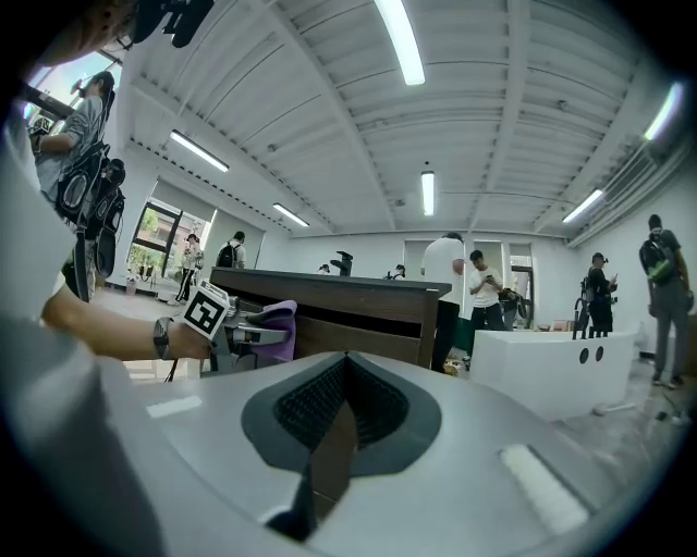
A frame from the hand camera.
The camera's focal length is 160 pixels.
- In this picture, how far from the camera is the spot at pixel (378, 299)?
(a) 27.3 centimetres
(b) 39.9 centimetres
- a
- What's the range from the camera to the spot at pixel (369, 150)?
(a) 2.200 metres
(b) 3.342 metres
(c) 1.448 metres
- a
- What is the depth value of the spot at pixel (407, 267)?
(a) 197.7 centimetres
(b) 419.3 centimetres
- b
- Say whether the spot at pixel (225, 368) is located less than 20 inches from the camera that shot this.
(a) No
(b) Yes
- b
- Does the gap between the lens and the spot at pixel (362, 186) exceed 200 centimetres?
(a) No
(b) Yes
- b
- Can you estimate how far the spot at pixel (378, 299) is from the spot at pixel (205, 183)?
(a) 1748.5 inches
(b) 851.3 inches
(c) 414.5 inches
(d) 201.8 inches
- d
